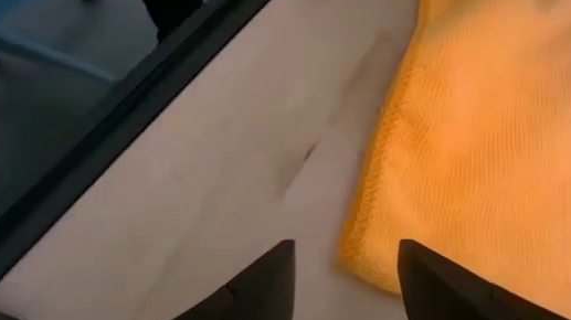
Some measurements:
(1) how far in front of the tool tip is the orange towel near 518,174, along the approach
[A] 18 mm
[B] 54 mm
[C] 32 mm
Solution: B
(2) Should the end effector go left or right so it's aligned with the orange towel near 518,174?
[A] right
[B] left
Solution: A
